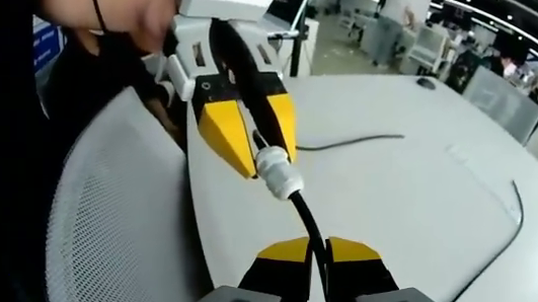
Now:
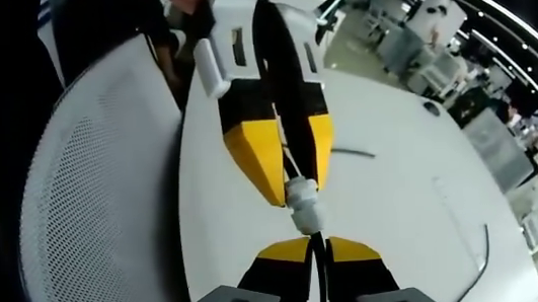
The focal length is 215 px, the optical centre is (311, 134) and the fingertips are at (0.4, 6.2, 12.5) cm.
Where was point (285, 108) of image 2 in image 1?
[246, 95]
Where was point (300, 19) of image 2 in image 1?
[251, 28]
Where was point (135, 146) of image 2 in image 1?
[146, 188]
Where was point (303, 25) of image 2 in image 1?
[254, 32]
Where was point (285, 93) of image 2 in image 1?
[244, 83]
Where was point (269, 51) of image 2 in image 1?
[225, 54]
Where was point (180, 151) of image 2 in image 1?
[190, 185]
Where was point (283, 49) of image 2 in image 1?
[237, 51]
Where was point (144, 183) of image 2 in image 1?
[162, 220]
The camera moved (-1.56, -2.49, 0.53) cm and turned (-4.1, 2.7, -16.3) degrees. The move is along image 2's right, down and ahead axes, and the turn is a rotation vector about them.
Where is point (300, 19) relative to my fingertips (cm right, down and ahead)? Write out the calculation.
Same point in image 1: (251, 28)
Lens distortion: too large to triangulate
Estimated depth ≈ 13.9 cm
Right of the camera ≈ -0.8 cm
Down from the camera ≈ -8.3 cm
Offset = (right, down, depth) - fingertips = (-0.8, -8.3, 13.9) - (0.4, 6.2, 12.5) = (-1.2, -14.5, 1.4) cm
Would the fingertips close on that exact spot? no
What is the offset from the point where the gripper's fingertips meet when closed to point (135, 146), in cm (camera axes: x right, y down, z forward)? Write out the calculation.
Same point in image 1: (146, 188)
Lens distortion: too large to triangulate
Estimated depth ≈ 20.7 cm
Right of the camera ≈ -22.8 cm
Down from the camera ≈ 1.5 cm
Offset = (right, down, depth) - fingertips = (-22.8, 1.5, 20.7) - (0.4, 6.2, 12.5) = (-23.2, -4.7, 8.2) cm
Would the fingertips close on that exact spot? no
